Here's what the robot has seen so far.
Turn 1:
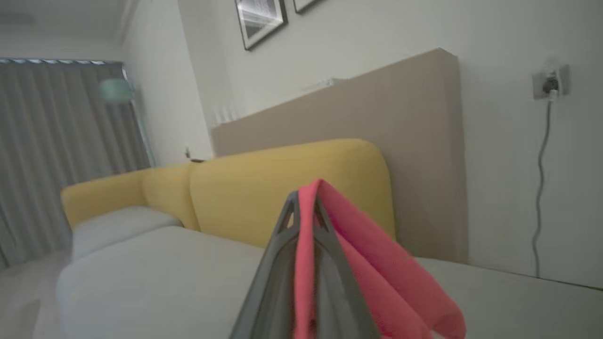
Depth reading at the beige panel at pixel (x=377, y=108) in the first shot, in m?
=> Estimated at 0.80 m.
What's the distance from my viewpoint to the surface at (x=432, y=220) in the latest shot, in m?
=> Approximately 0.78 m.
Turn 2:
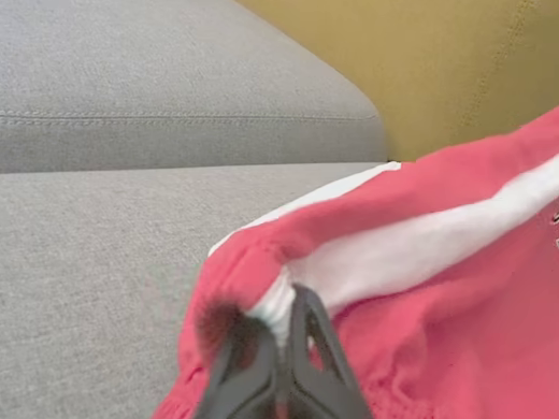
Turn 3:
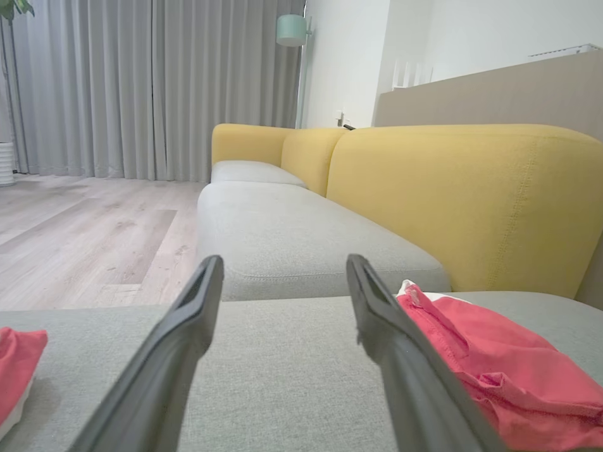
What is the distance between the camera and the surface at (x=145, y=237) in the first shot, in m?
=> It's 1.13 m away.
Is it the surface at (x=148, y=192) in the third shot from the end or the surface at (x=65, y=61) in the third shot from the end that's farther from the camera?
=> The surface at (x=65, y=61) in the third shot from the end is the farther one.
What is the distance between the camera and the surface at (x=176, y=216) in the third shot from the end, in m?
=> I'd estimate 1.62 m.
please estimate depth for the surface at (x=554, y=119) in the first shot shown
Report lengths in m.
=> The surface at (x=554, y=119) in the first shot shown sits about 0.69 m away.
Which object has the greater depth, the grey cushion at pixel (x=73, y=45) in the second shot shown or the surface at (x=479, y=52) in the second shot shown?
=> I think the surface at (x=479, y=52) in the second shot shown.
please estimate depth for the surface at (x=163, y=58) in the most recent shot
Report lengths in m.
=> The camera is 3.17 m from the surface at (x=163, y=58) in the most recent shot.
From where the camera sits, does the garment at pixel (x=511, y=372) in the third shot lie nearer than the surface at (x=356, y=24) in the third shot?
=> yes
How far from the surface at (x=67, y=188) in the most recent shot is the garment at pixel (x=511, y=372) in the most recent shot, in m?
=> I get 3.30 m.
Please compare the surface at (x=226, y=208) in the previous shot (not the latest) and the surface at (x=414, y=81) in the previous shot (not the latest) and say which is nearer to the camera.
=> The closer one is the surface at (x=226, y=208) in the previous shot (not the latest).
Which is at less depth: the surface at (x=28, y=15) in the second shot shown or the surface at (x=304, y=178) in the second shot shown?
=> The surface at (x=304, y=178) in the second shot shown sits closer.
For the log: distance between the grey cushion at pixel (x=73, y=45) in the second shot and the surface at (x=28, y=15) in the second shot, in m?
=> Straight line: 0.07 m.
